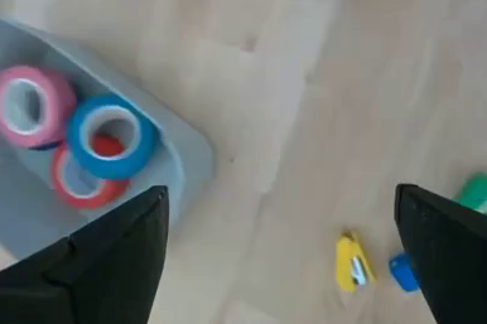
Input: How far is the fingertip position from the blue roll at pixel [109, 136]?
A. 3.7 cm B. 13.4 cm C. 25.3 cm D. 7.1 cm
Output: C
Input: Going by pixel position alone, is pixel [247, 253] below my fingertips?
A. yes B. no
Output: A
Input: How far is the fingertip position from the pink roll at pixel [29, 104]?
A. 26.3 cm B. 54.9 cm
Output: A
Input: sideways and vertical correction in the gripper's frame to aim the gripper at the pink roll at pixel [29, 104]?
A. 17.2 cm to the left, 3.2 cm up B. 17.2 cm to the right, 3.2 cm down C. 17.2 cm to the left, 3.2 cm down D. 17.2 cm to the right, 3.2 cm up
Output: C
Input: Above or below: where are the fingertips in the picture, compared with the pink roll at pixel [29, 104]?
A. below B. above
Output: A
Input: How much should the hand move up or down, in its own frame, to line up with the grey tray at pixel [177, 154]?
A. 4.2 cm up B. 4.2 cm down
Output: B
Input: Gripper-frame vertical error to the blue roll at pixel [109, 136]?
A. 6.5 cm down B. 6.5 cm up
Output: A
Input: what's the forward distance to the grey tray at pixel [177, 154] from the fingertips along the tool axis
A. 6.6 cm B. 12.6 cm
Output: B
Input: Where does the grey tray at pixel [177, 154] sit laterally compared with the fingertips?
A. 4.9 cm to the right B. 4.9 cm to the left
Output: B
